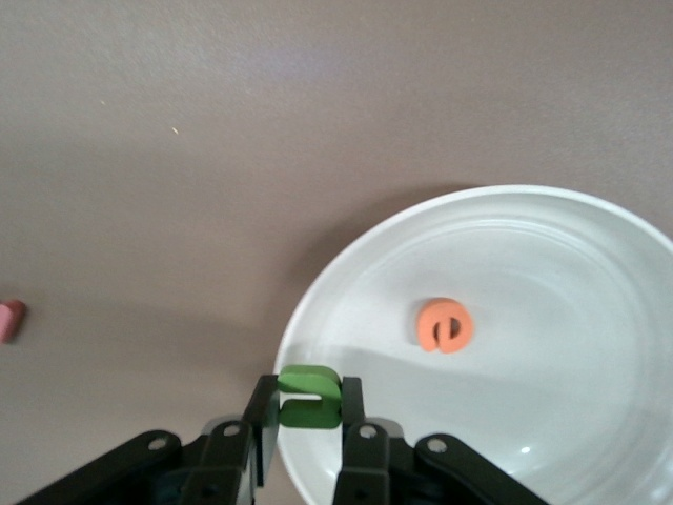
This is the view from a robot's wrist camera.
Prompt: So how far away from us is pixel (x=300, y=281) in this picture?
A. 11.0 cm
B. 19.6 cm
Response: B

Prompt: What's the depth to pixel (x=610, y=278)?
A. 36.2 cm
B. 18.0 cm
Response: B

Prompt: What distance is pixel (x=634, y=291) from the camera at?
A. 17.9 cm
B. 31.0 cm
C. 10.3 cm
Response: A

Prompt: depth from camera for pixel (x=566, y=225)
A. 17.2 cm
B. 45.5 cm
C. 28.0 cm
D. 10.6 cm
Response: A

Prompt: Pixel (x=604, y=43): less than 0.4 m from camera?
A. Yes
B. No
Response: A

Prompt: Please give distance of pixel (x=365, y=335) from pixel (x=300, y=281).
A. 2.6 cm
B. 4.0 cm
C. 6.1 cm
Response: B

